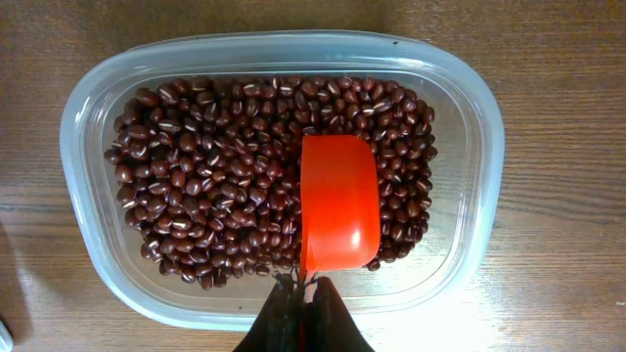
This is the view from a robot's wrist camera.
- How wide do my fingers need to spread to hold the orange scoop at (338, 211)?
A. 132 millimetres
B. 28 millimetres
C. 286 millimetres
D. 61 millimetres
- B.
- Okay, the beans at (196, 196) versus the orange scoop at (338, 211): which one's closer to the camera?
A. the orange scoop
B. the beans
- A.
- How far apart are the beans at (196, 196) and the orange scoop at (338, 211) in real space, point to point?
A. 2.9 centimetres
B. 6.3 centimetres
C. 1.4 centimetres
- B.
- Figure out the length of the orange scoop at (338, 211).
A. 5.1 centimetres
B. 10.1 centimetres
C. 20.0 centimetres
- A.
